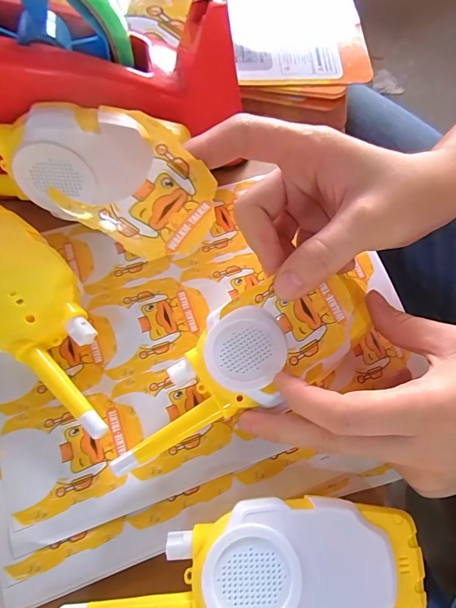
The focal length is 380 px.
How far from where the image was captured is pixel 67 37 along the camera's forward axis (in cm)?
26.5

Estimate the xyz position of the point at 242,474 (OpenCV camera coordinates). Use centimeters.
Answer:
(0.9, 9.7, 20.5)

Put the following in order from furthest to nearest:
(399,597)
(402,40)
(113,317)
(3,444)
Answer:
(402,40) → (113,317) → (3,444) → (399,597)

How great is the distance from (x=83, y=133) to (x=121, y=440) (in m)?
0.174

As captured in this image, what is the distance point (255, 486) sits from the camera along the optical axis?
0.662 ft

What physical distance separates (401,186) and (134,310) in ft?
0.557

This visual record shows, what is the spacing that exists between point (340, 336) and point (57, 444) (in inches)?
6.59

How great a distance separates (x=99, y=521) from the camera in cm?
19.4

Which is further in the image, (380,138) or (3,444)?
(380,138)

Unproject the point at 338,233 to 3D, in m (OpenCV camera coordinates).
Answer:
(0.054, -0.032, 0.186)

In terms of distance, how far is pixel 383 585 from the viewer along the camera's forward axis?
0.503 ft

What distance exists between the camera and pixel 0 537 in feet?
0.634

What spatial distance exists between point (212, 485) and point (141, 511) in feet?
0.129

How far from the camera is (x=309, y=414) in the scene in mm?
169

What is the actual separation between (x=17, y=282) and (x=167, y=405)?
0.105 meters

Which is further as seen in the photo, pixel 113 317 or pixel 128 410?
pixel 113 317

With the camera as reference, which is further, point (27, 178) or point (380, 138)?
point (380, 138)

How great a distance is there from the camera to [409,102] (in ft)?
3.103

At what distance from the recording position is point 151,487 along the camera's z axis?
0.202 m

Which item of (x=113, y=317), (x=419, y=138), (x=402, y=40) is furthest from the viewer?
(x=402, y=40)

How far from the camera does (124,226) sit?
0.195m

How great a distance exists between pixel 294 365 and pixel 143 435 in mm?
95

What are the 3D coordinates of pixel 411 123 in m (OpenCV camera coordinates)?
(0.176, -0.167, 0.375)
